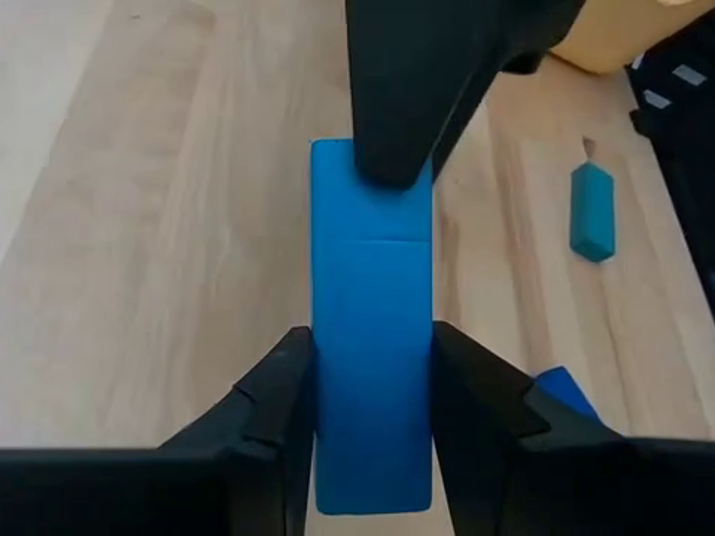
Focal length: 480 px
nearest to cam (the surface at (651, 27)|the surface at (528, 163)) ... the surface at (528, 163)
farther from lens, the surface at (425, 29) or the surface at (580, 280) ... the surface at (580, 280)
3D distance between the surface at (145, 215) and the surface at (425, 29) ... 0.145 m
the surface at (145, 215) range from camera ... 0.190 m
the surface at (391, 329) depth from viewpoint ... 0.094 m
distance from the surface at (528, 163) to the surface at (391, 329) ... 0.277 m
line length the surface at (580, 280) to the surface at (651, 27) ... 0.231 m
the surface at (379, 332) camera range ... 0.094 m
